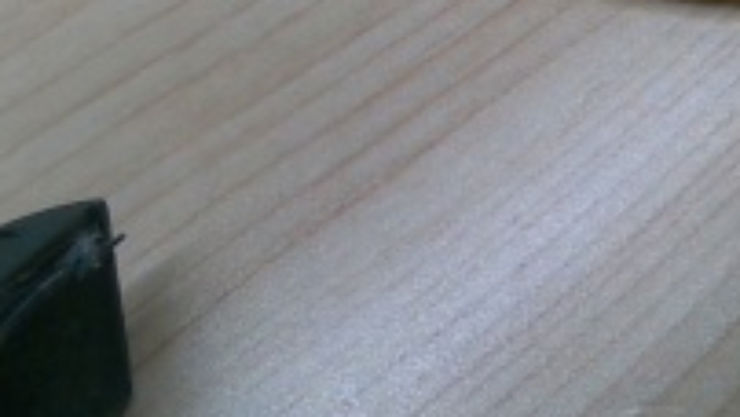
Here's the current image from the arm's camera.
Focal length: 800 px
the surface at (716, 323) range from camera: 10.1 centimetres
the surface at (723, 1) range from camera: 11.9 centimetres
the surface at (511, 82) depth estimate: 11.8 centimetres
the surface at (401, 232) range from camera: 11.0 centimetres
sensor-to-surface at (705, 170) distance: 11.0 centimetres
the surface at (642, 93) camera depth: 11.5 centimetres
